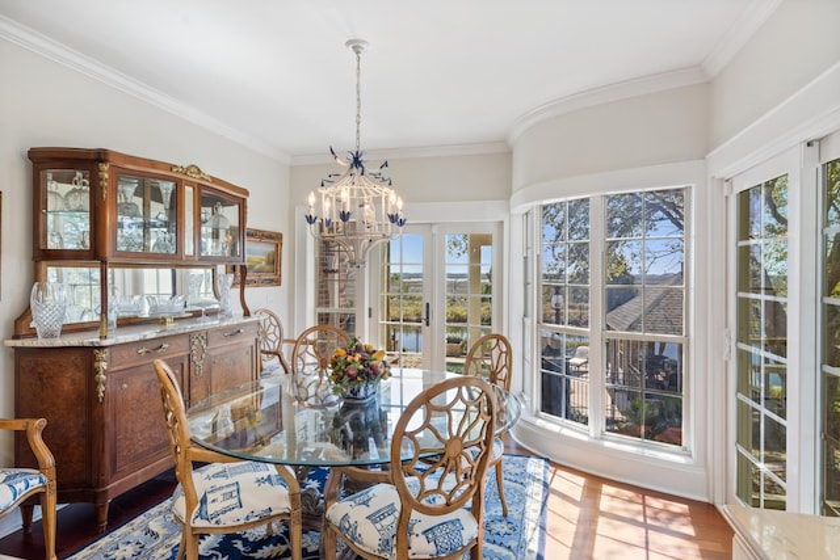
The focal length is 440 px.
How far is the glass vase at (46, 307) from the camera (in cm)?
235.5
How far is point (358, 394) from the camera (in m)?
2.250
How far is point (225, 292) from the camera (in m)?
3.615
